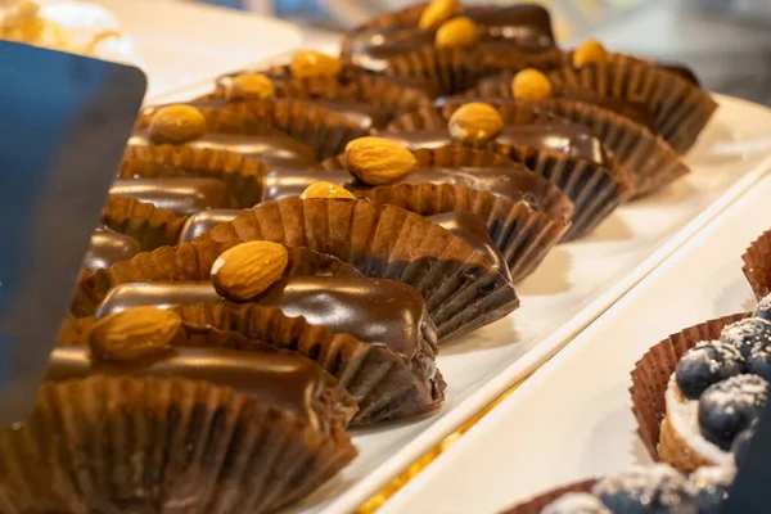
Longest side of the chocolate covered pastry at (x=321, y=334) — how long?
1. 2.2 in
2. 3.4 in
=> 2
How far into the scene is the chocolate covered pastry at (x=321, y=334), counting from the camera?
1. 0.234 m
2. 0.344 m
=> 2
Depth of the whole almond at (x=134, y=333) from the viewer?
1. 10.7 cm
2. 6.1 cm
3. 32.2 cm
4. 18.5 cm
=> 3
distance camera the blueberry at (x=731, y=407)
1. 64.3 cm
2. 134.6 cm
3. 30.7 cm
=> 3
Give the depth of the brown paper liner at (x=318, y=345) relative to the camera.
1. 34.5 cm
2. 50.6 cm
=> 1
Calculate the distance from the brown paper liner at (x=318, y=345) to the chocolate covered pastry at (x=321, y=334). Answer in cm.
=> 0.3 cm
